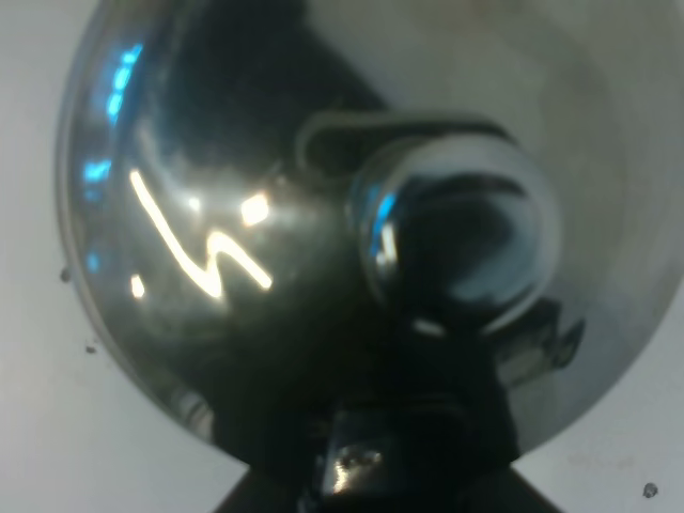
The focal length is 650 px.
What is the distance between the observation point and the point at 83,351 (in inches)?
7.77

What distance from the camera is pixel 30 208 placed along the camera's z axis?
19.4 centimetres

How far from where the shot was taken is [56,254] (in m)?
0.196

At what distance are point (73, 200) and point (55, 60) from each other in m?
0.041

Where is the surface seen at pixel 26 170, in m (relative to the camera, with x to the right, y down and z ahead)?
(-0.093, -0.026, 0.193)

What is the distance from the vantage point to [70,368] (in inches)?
7.75

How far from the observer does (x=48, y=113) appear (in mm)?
193

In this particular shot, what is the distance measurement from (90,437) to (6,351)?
3.5 centimetres

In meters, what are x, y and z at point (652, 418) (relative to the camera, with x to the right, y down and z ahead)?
(0.095, 0.050, 0.203)

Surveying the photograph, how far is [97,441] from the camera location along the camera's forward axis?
7.75 inches

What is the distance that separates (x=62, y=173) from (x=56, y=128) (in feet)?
0.043

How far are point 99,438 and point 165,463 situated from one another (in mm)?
21

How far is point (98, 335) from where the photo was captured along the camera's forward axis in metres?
0.199

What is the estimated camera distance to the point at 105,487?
0.195 meters

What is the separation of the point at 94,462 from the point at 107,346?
1.35 inches

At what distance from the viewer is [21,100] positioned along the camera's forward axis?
0.192m

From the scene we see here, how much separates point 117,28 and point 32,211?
60 millimetres

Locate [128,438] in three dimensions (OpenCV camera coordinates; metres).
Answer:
(-0.065, 0.054, 0.197)
